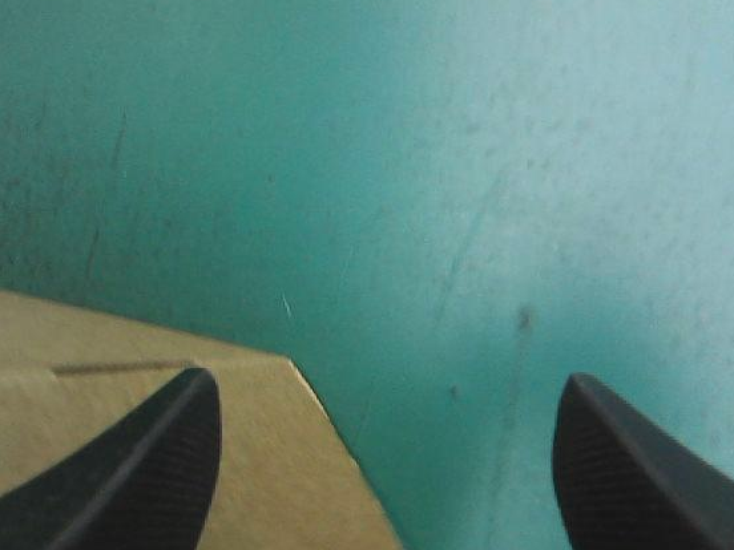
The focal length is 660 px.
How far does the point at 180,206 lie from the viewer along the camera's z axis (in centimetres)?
29.5

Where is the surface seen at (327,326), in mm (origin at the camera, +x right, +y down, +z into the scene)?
(-16, 21, 269)

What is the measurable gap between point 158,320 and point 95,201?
0.067 m

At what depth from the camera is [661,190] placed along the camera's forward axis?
23.2 centimetres

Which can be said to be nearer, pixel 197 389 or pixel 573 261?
pixel 197 389

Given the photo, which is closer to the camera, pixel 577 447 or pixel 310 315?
pixel 577 447

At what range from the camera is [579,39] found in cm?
24.4

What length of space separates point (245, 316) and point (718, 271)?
18.2 centimetres

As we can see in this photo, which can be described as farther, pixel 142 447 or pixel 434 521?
pixel 434 521

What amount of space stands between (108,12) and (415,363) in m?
0.223

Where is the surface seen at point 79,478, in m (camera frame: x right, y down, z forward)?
(-0.035, 0.025, 0.083)

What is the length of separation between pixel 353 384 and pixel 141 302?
0.106m

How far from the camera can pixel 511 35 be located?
25.3 cm

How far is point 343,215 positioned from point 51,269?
5.79 inches

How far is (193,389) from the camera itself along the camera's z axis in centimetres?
10.8

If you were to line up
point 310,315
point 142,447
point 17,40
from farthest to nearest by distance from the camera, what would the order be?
point 17,40 → point 310,315 → point 142,447

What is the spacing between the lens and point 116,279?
0.302 metres

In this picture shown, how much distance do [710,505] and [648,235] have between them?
0.556 ft

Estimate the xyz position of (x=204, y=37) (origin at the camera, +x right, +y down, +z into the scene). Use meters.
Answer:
(-0.074, -0.108, 0.297)

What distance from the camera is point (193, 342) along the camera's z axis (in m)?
0.271

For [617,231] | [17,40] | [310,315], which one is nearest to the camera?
[617,231]

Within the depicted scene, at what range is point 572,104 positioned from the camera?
0.243 metres

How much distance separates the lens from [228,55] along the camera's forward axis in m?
0.293
